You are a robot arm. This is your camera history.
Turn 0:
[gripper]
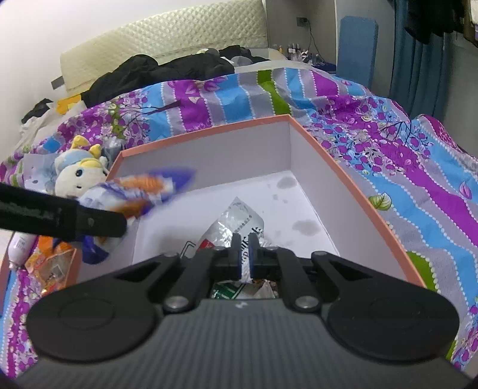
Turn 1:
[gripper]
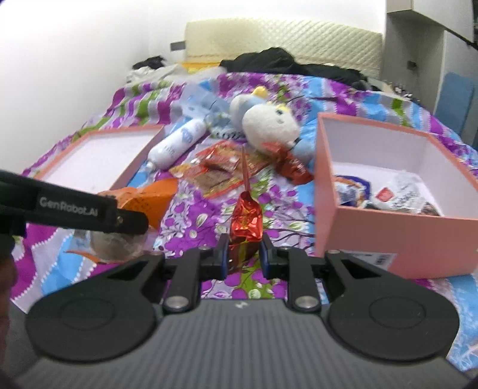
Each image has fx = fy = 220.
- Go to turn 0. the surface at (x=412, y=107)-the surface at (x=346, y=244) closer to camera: the surface at (x=346, y=244)
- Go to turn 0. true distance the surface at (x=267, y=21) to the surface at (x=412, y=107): 153.6 cm
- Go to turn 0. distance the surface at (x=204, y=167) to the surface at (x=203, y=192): 5.0 cm
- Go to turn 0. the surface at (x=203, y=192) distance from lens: 41.7 cm
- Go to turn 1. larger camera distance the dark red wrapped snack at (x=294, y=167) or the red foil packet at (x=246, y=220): the dark red wrapped snack
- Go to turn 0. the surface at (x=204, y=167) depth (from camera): 39.8 cm
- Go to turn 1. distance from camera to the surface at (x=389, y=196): 33.5 cm
